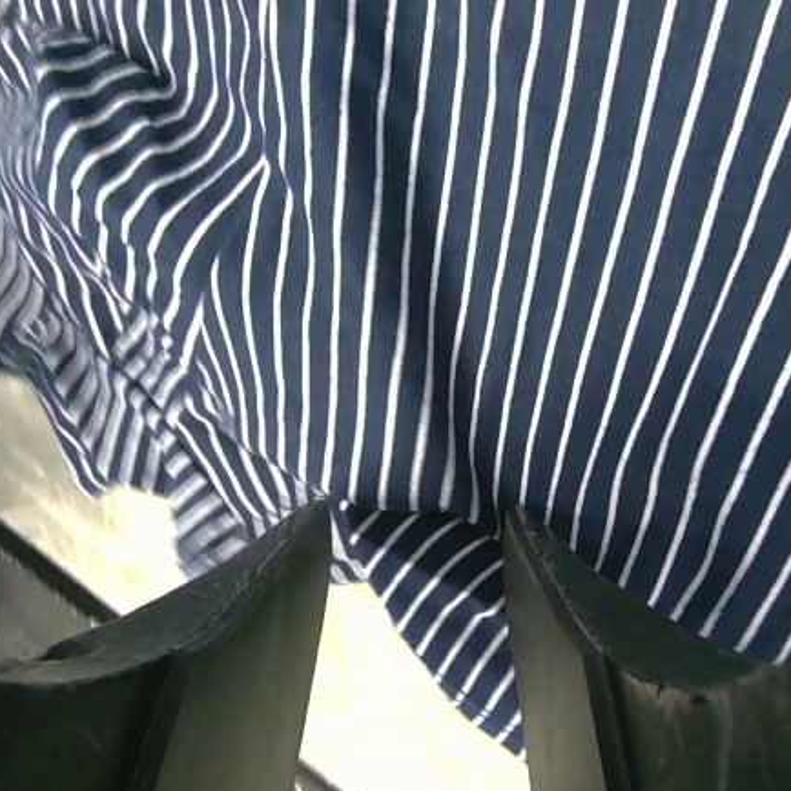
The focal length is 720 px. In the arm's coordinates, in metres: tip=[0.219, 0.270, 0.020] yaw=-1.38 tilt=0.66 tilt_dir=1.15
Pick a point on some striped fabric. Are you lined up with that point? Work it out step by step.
Striped fabric: pixel (647, 274)
Spot straight below the gripper: (426, 512)
Gap right in the image ~ 0.038 m
Gap up in the image ~ 0.056 m
Image right, in the arm's axes = (cos(yaw), sin(yaw)) = (cos(-1.38), sin(-1.38)) = (0.190, -0.982)
Image up, in the arm's axes = (-sin(yaw), cos(yaw)) = (0.982, 0.190)
Move = gap right * image right + gap up * image up = 0.038 * (0.190, -0.982) + 0.056 * (0.982, 0.190) = (0.062, -0.027) m
Target = tip + move = (0.219, 0.270) + (0.062, -0.027) = (0.281, 0.243) m
Length of the move = sqrt(0.062**2 + (-0.027)**2) = 0.068 m
Lined up (within 0.02 m)? 0.068 >= 0.02, so no
